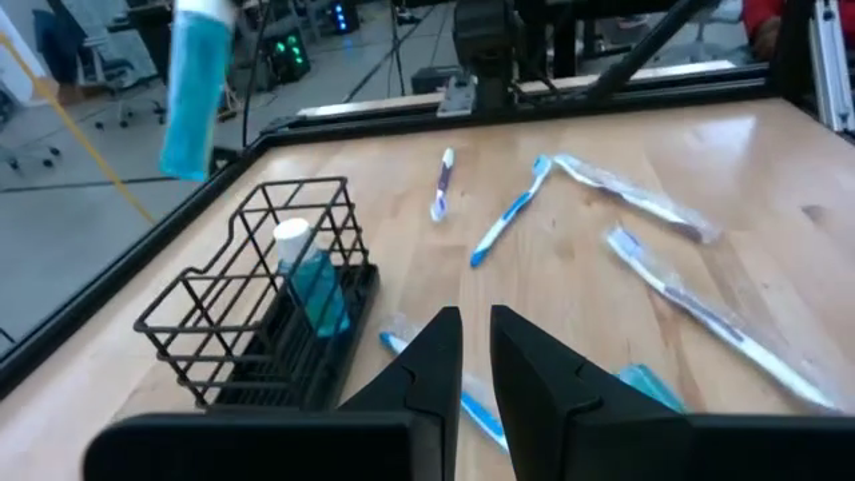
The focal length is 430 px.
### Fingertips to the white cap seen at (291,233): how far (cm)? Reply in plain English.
It measures 18.4 cm.

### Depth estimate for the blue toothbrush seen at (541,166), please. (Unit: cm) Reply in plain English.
Its depth is about 47.9 cm.

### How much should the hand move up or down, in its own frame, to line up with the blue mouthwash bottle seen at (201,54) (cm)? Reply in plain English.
The blue mouthwash bottle seen at (201,54) is 7.0 cm up.

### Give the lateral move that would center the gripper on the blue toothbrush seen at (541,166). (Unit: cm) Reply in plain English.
It comes to 11.1 cm right.

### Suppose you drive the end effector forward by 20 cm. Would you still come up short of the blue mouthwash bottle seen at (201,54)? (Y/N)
N

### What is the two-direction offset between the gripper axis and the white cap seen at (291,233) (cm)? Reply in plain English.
To center the white cap seen at (291,233) on the tool axis, the gripper moves 9.6 cm left and 2.8 cm down.

